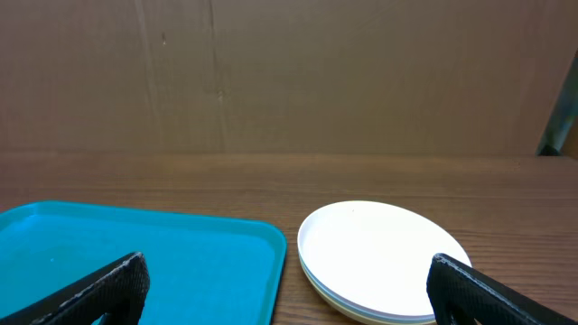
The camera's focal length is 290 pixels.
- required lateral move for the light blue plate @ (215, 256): Left.
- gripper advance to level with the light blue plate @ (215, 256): 197 mm.
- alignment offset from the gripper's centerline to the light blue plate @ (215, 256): Left 86 mm / down 177 mm.
